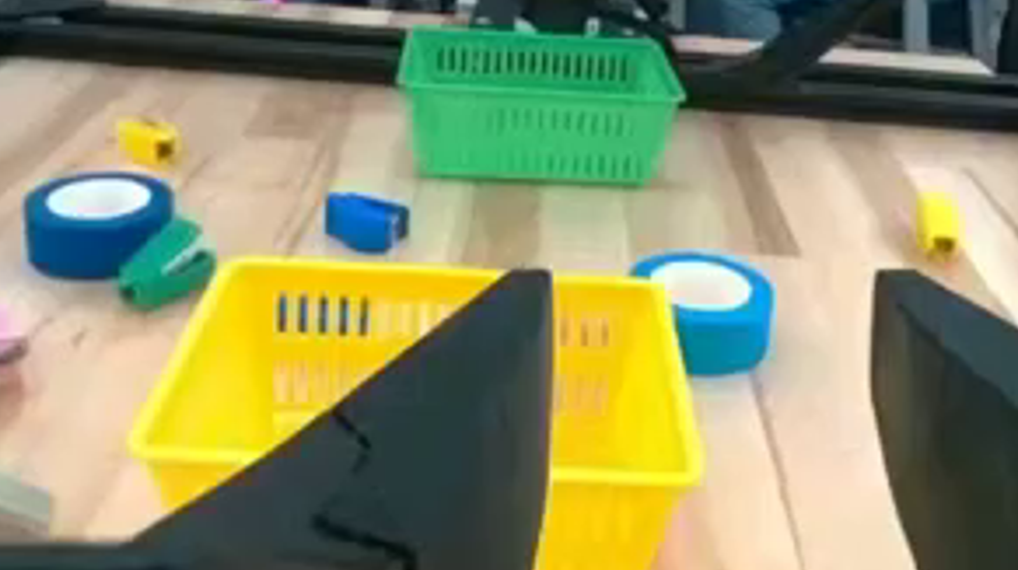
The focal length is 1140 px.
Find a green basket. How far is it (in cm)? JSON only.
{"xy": [543, 106], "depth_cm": 60.2}
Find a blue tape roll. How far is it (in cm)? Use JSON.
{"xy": [99, 215], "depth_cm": 50.1}
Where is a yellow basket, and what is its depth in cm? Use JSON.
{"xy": [253, 375], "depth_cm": 38.1}
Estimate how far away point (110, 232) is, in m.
0.478
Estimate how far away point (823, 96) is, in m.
0.775
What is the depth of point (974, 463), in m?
0.082
